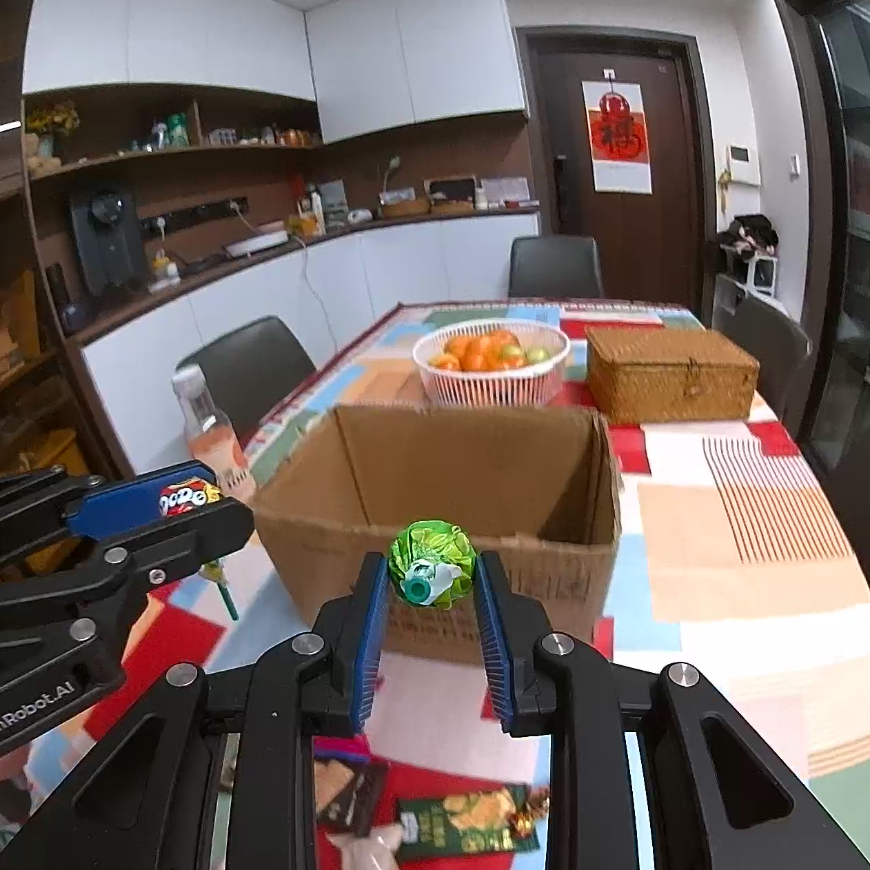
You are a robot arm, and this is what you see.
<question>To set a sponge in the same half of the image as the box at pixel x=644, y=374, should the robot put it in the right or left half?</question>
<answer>Right</answer>
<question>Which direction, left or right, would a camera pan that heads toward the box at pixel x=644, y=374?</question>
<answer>Right</answer>
